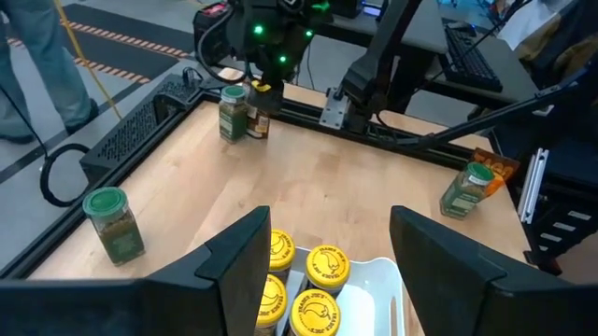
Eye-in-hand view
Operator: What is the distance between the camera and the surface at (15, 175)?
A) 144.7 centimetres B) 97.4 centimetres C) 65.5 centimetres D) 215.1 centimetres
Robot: A
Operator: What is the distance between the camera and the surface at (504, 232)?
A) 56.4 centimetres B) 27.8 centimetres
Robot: A
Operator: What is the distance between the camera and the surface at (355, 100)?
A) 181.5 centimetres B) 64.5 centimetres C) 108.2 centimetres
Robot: B
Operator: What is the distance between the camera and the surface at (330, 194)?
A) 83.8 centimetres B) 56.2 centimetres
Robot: B
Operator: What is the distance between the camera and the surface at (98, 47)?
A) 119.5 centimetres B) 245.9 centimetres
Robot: B
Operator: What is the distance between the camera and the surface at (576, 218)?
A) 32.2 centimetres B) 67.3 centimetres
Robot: B
